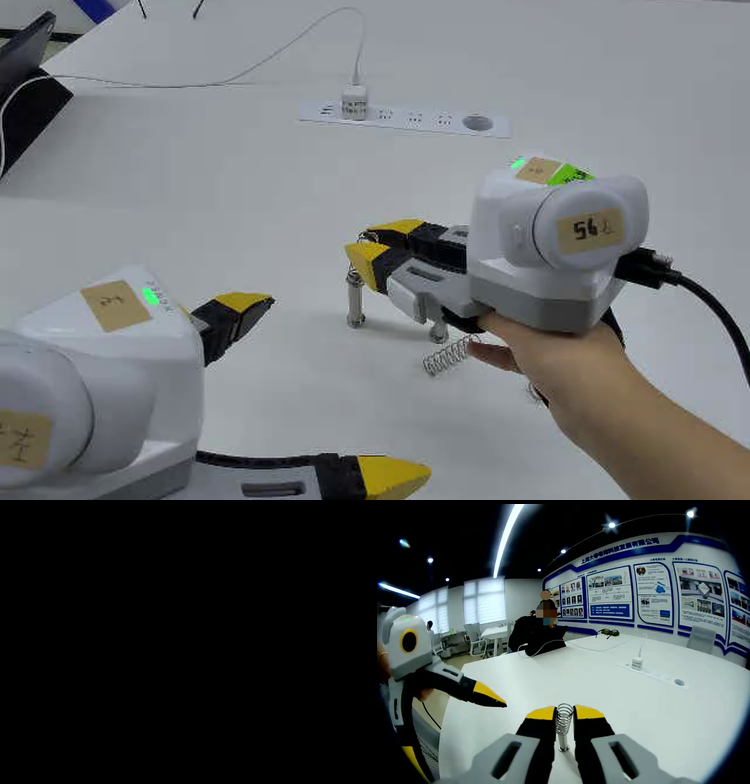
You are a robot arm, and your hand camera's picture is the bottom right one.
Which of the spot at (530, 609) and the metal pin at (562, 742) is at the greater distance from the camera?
the spot at (530, 609)
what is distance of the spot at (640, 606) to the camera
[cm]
around 176.4 cm
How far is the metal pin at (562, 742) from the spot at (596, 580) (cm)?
around 287.1 cm
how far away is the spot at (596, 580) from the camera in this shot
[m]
around 2.385 m
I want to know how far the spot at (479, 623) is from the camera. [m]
around 3.561 m
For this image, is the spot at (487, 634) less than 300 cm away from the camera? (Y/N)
Y
